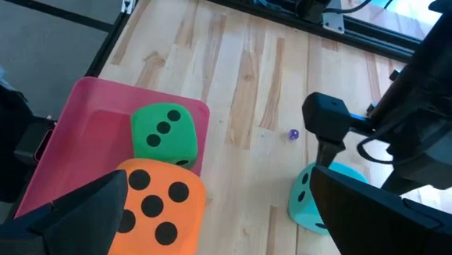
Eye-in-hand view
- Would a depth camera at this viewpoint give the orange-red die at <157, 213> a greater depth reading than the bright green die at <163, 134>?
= no
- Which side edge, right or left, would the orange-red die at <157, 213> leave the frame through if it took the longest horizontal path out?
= right
